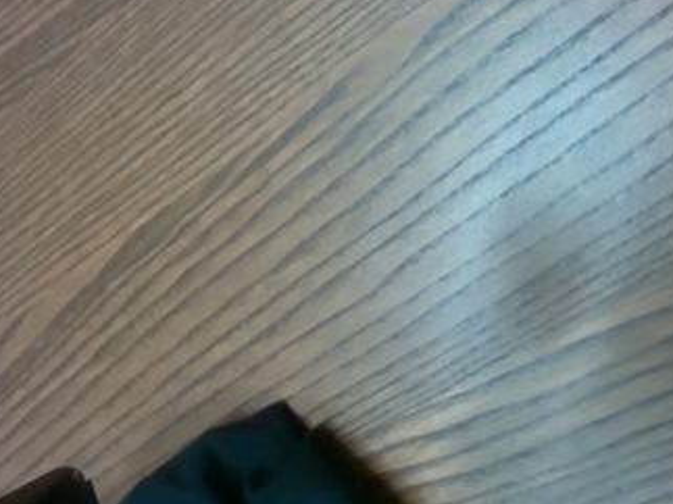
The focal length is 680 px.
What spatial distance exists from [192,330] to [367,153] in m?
0.108

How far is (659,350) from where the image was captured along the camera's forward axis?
215 millimetres

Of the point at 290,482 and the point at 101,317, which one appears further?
the point at 101,317

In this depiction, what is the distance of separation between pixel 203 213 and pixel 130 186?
0.038m

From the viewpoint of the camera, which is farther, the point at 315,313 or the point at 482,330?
the point at 315,313

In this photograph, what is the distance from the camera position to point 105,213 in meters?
0.305

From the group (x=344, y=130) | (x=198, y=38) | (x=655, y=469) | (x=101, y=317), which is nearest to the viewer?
(x=655, y=469)

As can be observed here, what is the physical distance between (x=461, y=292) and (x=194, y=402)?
129 mm

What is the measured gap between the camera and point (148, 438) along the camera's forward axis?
1.015ft

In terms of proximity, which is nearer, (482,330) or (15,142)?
(482,330)

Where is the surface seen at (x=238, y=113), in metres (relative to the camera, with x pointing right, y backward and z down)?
(-0.037, -0.272, -0.054)

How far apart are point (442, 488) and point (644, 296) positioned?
0.343ft

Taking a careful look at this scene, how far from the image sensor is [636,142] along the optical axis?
0.211 m

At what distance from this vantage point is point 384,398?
259 mm

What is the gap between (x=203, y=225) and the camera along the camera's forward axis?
0.934 feet

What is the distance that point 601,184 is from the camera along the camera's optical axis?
0.217m

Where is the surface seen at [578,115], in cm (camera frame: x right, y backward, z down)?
(8.1, -21.8, -4.5)

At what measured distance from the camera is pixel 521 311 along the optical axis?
0.233m

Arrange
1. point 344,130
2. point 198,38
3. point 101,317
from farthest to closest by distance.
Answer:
point 101,317
point 198,38
point 344,130

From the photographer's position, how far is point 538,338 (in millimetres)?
231

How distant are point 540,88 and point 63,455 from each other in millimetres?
271

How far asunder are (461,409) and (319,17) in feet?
0.505

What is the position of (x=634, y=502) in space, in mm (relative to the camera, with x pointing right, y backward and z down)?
(104, -223, 87)
